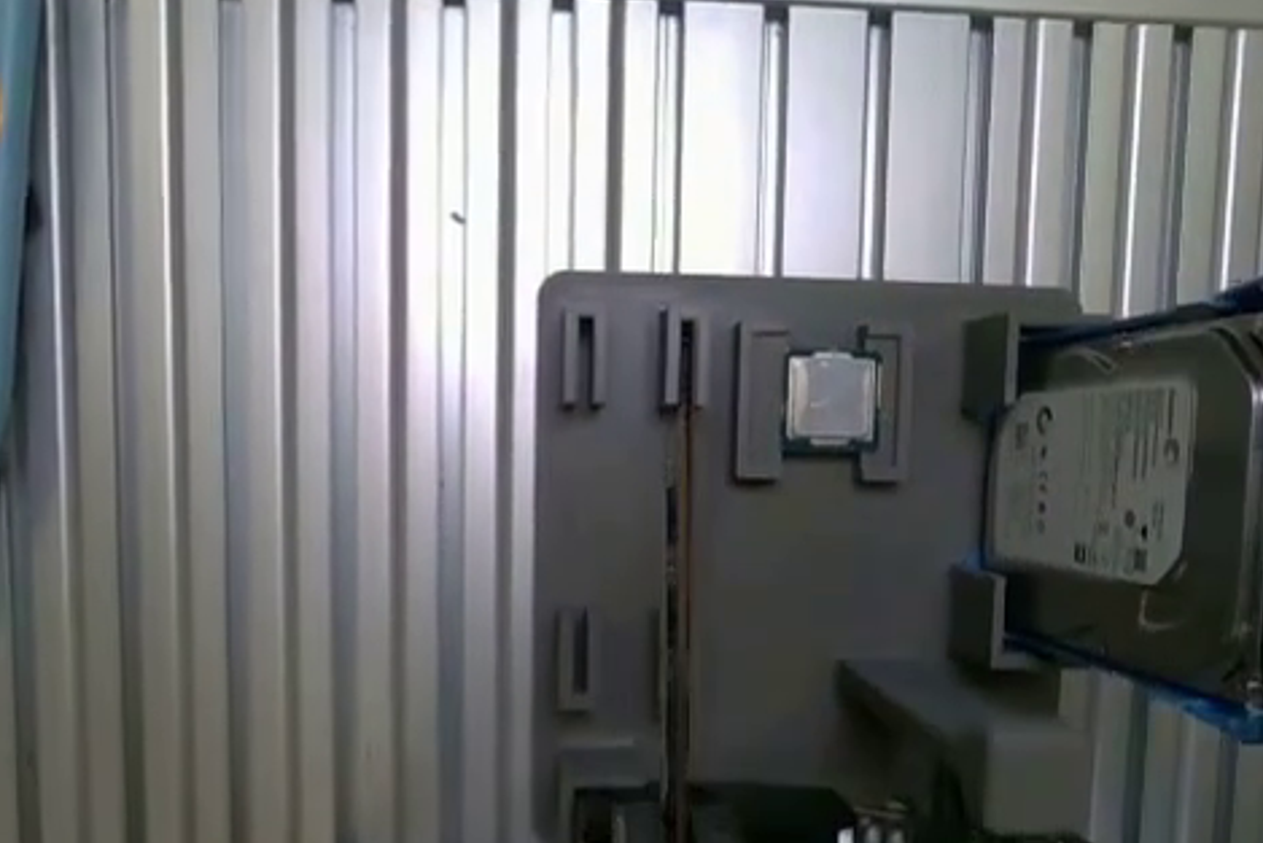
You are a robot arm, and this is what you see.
> For the grey holder seen at x=811, y=596 to reach the small square processor, which vertical direction in the image does it need to move?
up
> In the robot's view, is the small square processor narrower than 8 centimeters? (yes/no)
yes
